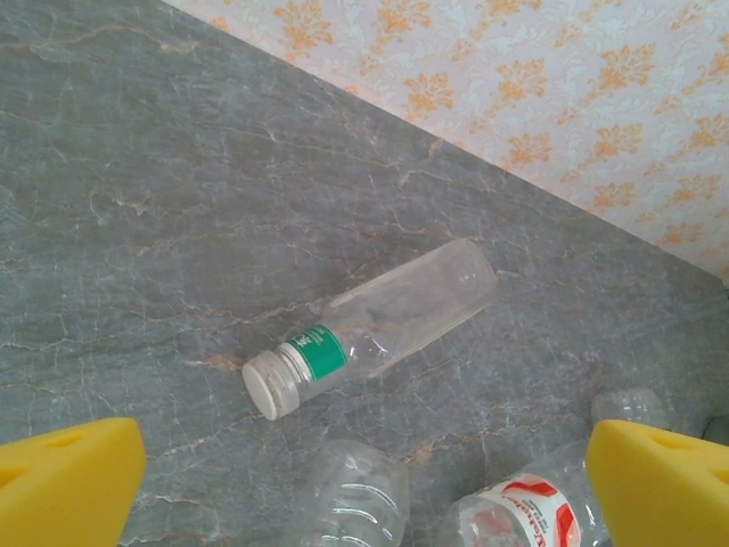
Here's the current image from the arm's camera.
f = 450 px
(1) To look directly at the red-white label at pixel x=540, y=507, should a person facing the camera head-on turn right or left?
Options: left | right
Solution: left
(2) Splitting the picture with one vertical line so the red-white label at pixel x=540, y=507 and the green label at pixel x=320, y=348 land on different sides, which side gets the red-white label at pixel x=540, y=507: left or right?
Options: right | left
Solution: right
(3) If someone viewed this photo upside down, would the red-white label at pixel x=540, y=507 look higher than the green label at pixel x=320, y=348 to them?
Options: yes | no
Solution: yes
